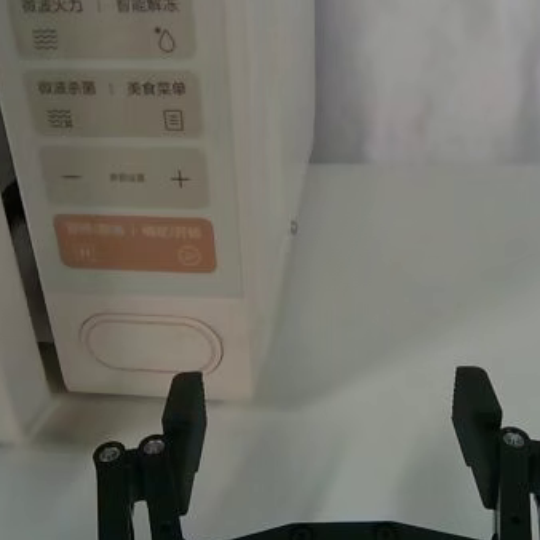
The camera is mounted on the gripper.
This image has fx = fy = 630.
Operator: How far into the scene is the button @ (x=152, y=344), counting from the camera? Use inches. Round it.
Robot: 10
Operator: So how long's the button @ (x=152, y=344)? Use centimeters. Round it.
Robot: 6
